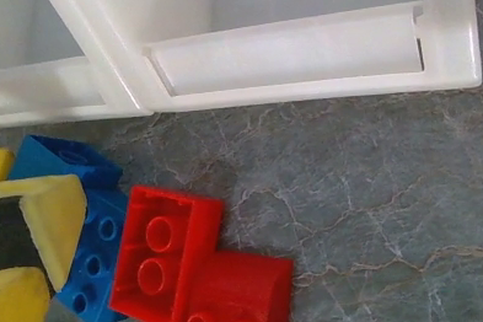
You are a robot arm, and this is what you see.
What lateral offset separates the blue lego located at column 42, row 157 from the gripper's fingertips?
left by 10.8 cm

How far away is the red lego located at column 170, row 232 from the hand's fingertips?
about 9.9 cm

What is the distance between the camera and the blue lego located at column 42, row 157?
about 20.8 cm

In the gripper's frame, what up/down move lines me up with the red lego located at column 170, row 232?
down by 4.8 cm

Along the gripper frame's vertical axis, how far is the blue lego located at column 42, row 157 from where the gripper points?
down by 3.6 cm

